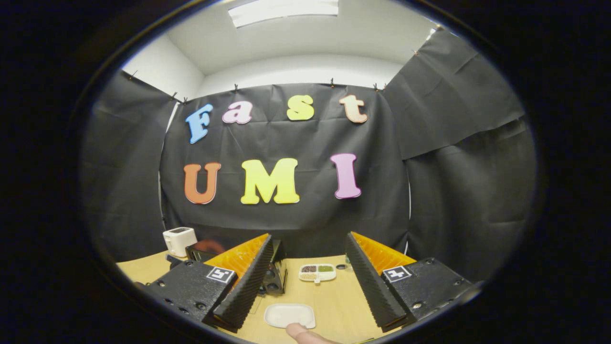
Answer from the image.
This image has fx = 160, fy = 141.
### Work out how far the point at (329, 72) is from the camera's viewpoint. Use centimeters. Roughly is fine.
118 cm

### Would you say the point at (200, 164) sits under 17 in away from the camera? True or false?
False

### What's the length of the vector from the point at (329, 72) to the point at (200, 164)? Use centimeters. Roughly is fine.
147 cm

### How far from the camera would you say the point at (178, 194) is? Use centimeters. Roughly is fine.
76 cm

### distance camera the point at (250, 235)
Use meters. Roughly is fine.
0.80 m

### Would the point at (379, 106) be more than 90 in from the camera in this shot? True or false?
False

